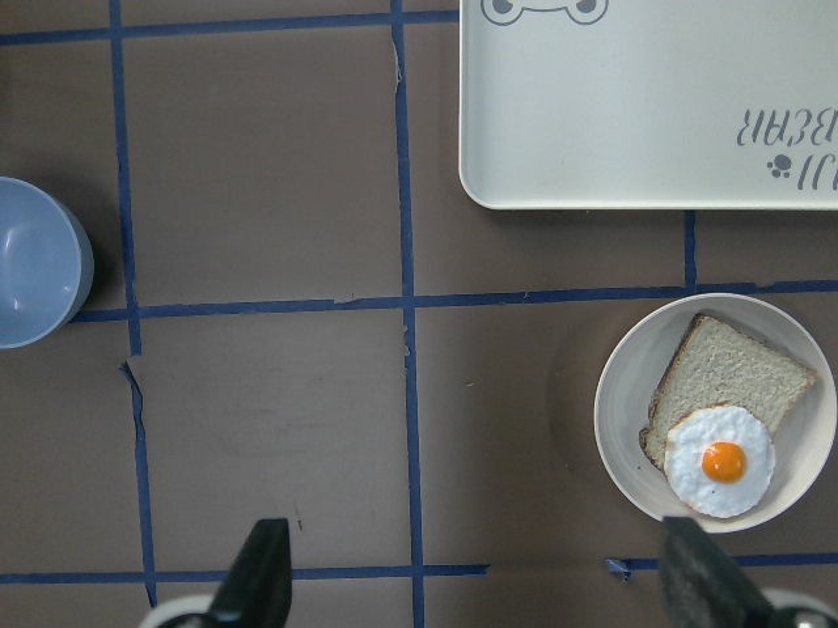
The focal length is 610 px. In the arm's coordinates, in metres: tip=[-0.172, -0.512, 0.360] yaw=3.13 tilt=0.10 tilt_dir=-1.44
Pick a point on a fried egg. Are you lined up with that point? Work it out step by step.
Fried egg: pixel (720, 448)
Spot straight below the gripper: (447, 376)
Offset right in the image ~ 0.218 m
Offset up in the image ~ -0.057 m
Image right, in the arm's axes = (cos(yaw), sin(yaw)) = (cos(3.13), sin(3.13)) = (-1.000, 0.012)
Image up, in the arm's axes = (-sin(yaw), cos(yaw)) = (-0.012, -1.000)
Move = offset right * image right + offset up * image up = 0.218 * (-1.000, 0.012) + (-0.057) * (-0.012, -1.000) = (-0.217, 0.060) m
Target = tip + move = (-0.172, -0.512) + (-0.217, 0.060) = (-0.389, -0.452) m
Distance to move = sqrt((-0.217)**2 + 0.060**2) = 0.225 m
Lined up (within 0.02 m)? 0.225 >= 0.02, so no
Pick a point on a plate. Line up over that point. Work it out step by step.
Plate: pixel (633, 372)
Spot straight below the gripper: (447, 376)
Offset right in the image ~ 0.157 m
Offset up in the image ~ 0.002 m
Image right, in the arm's axes = (cos(yaw), sin(yaw)) = (cos(3.13), sin(3.13)) = (-1.000, 0.012)
Image up, in the arm's axes = (-sin(yaw), cos(yaw)) = (-0.012, -1.000)
Move = offset right * image right + offset up * image up = 0.157 * (-1.000, 0.012) + 0.002 * (-0.012, -1.000) = (-0.157, 0.000) m
Target = tip + move = (-0.172, -0.512) + (-0.157, 0.000) = (-0.329, -0.512) m
Distance to move = sqrt((-0.157)**2 + 0.000**2) = 0.157 m
Lined up before moving (within 0.02 m)? 0.157 >= 0.02, so no
